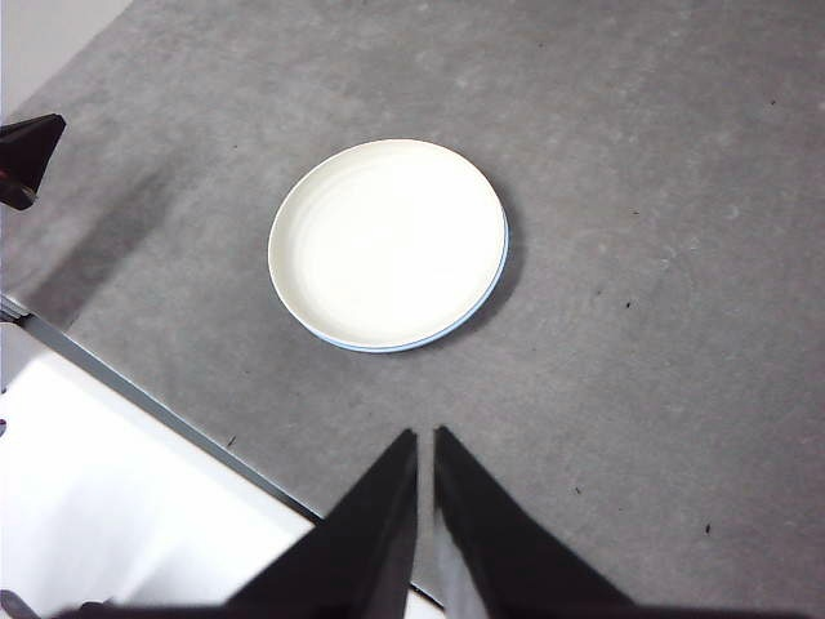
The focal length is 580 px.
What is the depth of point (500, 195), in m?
0.522
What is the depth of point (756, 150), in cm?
49.1
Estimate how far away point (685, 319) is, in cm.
43.6
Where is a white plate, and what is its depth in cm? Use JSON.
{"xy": [388, 239], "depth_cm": 51.1}
